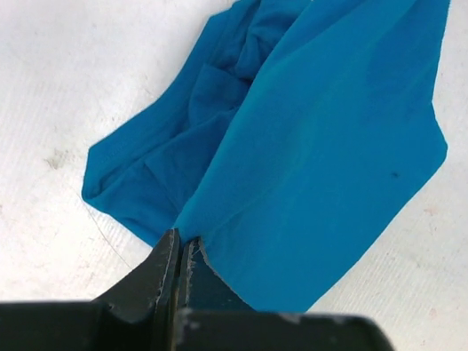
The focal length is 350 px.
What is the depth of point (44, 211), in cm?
28.6
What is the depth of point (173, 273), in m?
0.098
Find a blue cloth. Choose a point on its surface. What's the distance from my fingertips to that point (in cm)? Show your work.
Where the fingertips would meet: at (182, 241), depth: about 14.9 cm
Blue cloth: at (291, 137), depth: about 18.2 cm
Ahead = object depth - fingertip depth = 18.2 - 14.9 = 3.3 cm
Right of the fingertips: about 5.6 cm
Down from the fingertips: about -5.1 cm
Straight-line distance = sqrt(ahead^2 + right^2 + down^2) = sqrt(3.3^2 + 5.6^2 + (-5.1)^2) = 8.3 cm
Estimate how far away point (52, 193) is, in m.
0.284
